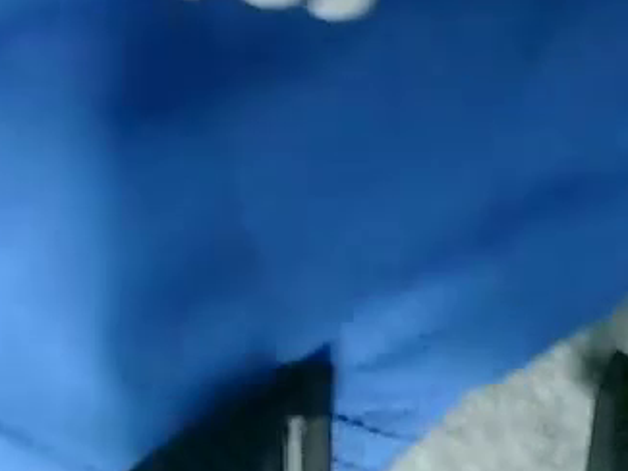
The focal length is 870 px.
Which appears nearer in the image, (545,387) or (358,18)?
(358,18)

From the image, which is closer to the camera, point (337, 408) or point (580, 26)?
point (580, 26)

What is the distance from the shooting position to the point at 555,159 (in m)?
0.11

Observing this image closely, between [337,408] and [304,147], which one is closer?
[304,147]

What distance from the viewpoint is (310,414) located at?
4.35 inches

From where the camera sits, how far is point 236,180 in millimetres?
104

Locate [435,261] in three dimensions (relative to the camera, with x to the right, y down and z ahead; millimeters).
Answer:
(16, 3, 112)

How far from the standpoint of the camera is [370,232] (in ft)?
0.36

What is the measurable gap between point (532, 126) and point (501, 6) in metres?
0.01

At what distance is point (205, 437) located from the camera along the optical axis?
11.0 centimetres

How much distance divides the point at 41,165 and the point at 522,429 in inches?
2.98

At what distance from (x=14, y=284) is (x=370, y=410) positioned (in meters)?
0.05

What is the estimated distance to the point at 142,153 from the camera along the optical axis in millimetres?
101

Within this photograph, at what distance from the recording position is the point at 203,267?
0.354 ft

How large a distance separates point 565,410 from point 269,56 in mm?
67

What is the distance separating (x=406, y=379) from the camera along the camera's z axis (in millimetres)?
120

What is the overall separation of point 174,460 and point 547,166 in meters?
0.06

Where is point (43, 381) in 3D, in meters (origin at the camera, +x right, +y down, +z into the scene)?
(-0.034, 0.018, 0.112)

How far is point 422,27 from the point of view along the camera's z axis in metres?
0.10

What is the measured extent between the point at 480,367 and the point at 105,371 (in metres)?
0.05

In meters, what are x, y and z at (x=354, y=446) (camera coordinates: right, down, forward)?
(0.006, 0.030, 0.125)
